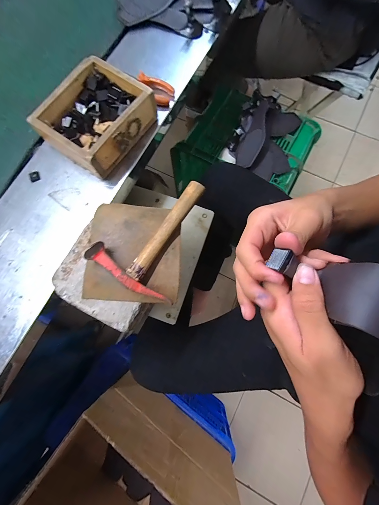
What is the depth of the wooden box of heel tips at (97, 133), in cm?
41.7
